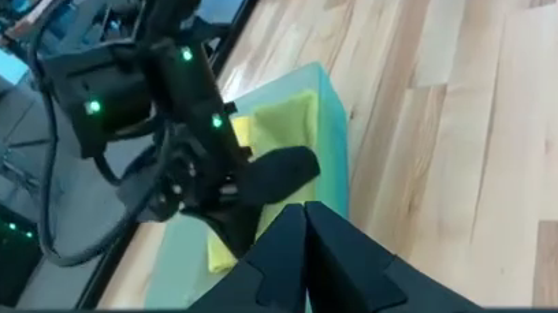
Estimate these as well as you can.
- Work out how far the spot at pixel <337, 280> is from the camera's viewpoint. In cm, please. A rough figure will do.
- It's 8 centimeters away.
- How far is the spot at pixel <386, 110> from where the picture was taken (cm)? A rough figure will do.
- 47 centimeters.
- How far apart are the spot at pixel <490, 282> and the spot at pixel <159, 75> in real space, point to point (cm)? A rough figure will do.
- It comes to 29 centimeters.
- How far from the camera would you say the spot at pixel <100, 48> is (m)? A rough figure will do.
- Approximately 0.32 meters.
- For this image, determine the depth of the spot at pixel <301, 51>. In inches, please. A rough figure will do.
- 25 inches or so.
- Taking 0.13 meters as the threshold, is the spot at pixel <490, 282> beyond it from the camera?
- Yes
